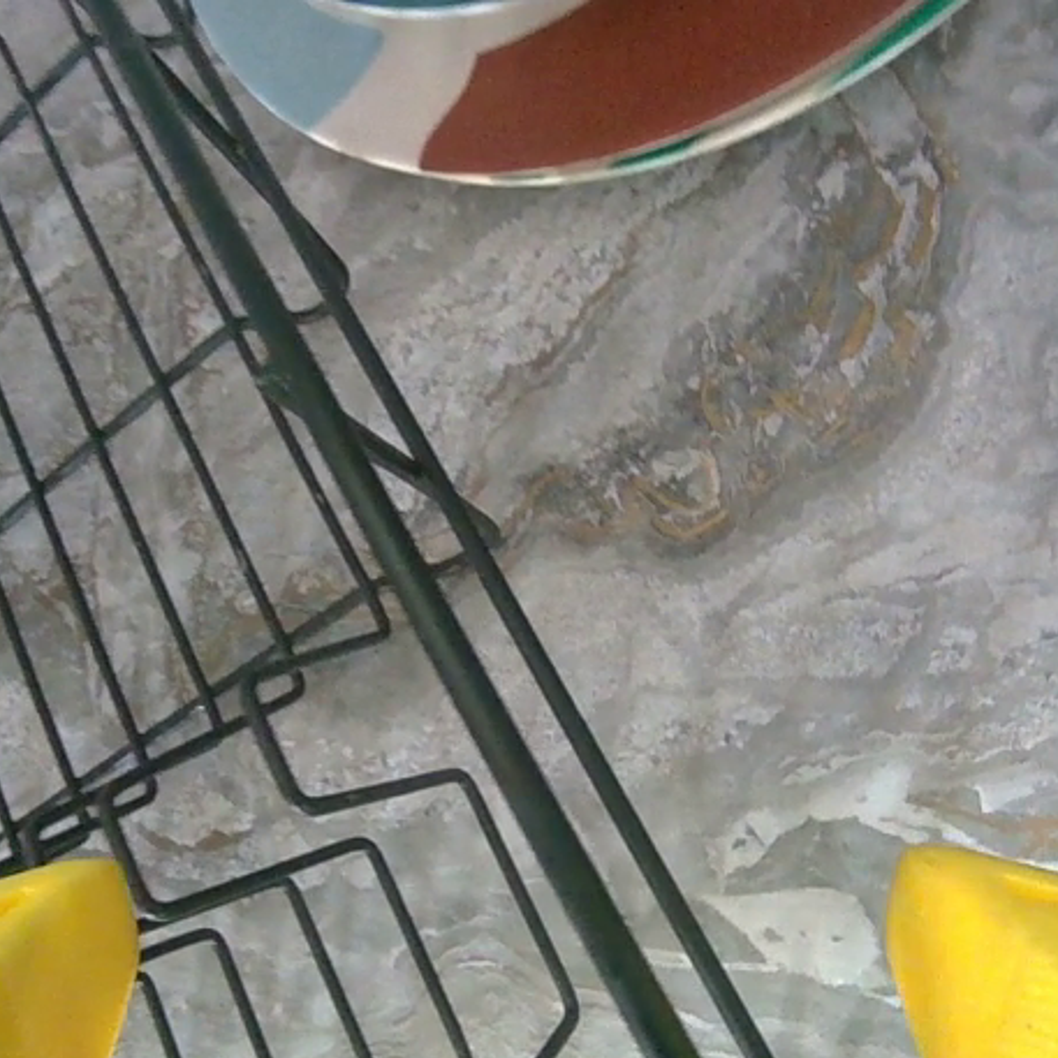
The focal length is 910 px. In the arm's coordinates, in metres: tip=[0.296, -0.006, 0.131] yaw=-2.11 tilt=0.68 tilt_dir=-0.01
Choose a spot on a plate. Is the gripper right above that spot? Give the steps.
Plate: at (540, 91)
Spot straight below the gripper: (712, 776)
Gap right in the image ~ -0.026 m
Gap up in the image ~ 0.157 m
Image right, in the arm's axes = (cos(yaw), sin(yaw)) = (cos(-2.11), sin(-2.11)) = (-0.513, -0.858)
Image up, in the arm's axes = (-sin(yaw), cos(yaw)) = (0.858, -0.513)
Move = gap right * image right + gap up * image up = -0.026 * (-0.513, -0.858) + 0.157 * (0.858, -0.513) = (0.148, -0.058) m
Goal = tip + move = (0.296, -0.006) + (0.148, -0.058) = (0.444, -0.064) m
Distance to move = sqrt(0.148**2 + (-0.058)**2) = 0.159 m
Lined up (within 0.02 m)? 0.159 >= 0.02, so no
